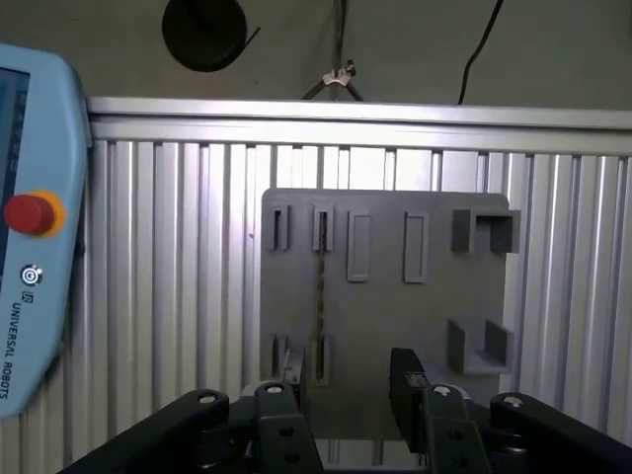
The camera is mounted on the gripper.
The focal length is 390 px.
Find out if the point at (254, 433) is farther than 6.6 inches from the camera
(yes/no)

no

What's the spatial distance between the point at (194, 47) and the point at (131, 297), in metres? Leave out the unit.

0.958

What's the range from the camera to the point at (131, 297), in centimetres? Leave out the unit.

33.9

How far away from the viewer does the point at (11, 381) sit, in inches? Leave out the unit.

12.2

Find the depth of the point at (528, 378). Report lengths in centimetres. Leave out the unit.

33.9

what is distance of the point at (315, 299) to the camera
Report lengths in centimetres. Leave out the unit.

32.9

